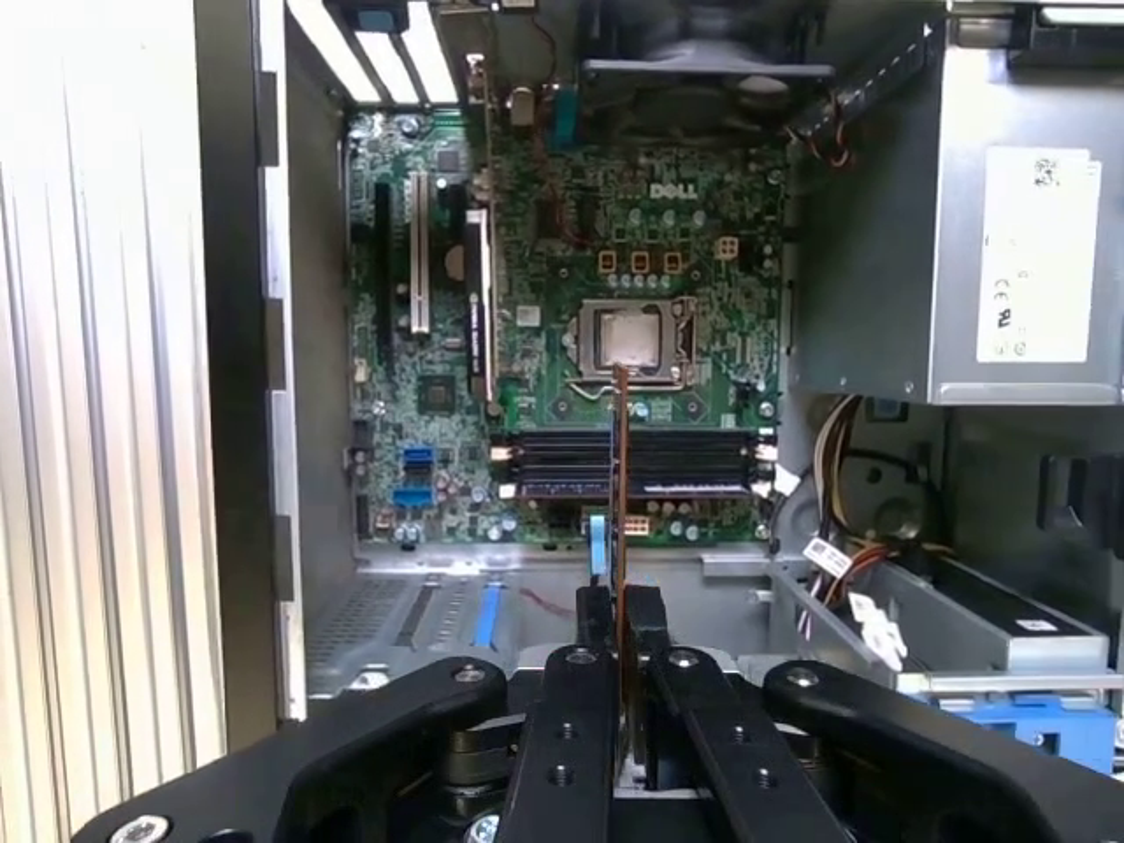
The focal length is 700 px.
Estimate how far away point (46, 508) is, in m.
0.42
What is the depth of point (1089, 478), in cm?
26.7
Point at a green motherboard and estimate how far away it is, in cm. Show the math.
Pixel: (634, 259)
Edge pixels: (353, 329), (778, 329)
Span in pixels = 778 - 353 = 425 px
Physical span ~ 24.2 cm
Depth = focal length * physical span / span in pixels = 700 * 24.2 / 425 = 39.9 cm
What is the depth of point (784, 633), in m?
0.40
